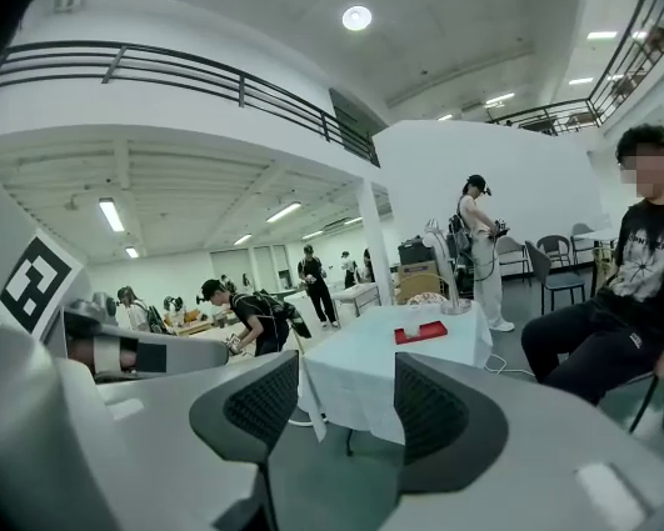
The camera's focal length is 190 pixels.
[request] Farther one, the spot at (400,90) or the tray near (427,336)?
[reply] the spot at (400,90)
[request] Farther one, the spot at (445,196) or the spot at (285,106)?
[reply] the spot at (445,196)
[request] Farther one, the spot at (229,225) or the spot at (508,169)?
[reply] the spot at (229,225)
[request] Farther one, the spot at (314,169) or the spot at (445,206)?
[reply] the spot at (445,206)
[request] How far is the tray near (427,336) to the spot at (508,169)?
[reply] 345 cm
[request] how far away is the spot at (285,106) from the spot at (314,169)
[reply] 107 cm
